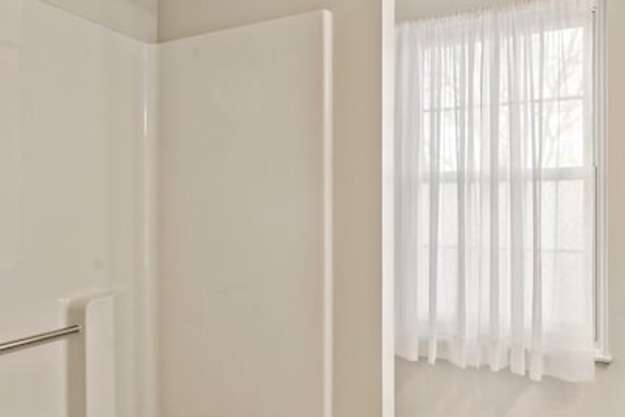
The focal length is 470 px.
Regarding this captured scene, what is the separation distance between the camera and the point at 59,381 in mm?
1403

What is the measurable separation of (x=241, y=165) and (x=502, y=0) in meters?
1.73

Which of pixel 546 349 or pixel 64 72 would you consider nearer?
pixel 64 72

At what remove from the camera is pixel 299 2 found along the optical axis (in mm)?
1450

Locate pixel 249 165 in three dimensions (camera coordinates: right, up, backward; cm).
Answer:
(-19, 13, -147)

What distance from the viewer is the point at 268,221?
4.72 ft

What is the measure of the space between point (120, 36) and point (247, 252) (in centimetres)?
83

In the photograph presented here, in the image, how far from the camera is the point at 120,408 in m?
1.57

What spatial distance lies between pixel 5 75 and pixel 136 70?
17.1 inches

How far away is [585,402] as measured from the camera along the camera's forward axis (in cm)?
217

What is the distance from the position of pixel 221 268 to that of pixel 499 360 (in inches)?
59.4

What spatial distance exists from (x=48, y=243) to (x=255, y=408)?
0.78 metres

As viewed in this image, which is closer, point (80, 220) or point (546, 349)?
point (80, 220)

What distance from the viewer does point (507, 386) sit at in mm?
2326

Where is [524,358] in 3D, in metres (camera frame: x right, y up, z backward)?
(1.03, -0.72, -2.21)

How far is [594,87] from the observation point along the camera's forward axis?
215 centimetres

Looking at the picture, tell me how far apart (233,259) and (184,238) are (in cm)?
22

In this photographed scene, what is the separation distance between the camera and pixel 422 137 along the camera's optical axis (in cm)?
244

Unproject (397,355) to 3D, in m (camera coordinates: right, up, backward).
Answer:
(0.47, -0.81, -2.57)

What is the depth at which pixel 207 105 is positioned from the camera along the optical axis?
60.9 inches
